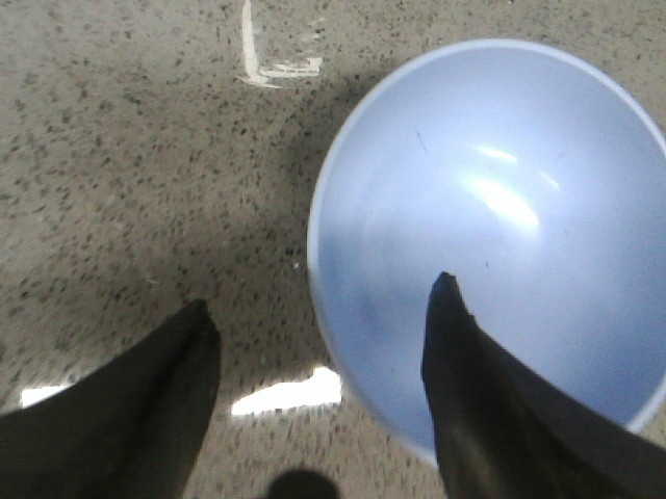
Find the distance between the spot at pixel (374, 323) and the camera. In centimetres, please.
19.0 centimetres
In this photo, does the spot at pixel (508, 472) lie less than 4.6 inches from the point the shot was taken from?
yes
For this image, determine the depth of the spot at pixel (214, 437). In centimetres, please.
18.5 centimetres
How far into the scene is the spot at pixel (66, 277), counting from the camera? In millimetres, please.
178 millimetres
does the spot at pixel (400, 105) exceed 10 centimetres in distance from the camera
yes
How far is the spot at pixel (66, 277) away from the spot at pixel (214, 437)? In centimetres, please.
7.7 centimetres
